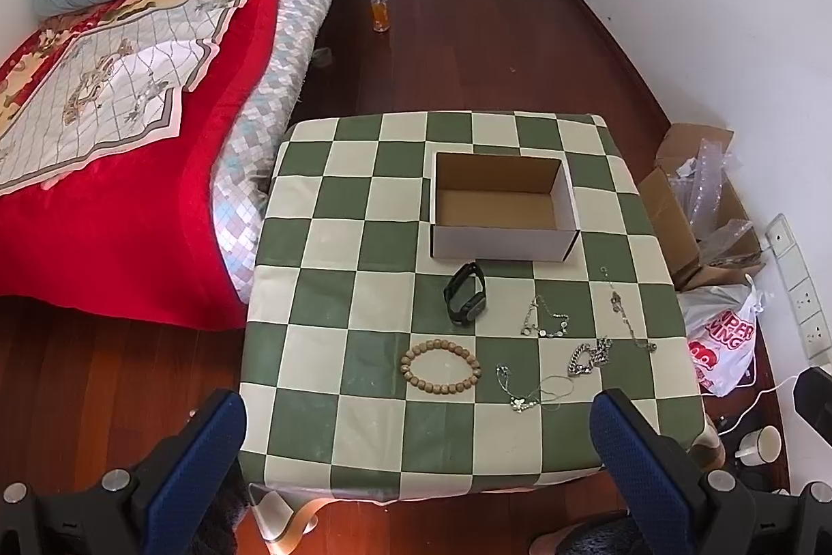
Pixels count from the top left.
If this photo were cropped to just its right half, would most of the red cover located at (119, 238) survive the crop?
No
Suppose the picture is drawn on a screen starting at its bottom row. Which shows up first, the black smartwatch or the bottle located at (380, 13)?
The black smartwatch
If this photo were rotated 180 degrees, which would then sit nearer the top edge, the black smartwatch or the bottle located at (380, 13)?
The black smartwatch
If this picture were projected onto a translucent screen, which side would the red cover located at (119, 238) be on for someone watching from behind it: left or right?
Right
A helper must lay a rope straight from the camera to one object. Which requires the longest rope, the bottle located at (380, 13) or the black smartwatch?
The bottle
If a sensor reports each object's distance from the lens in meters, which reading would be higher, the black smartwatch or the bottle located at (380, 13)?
The bottle
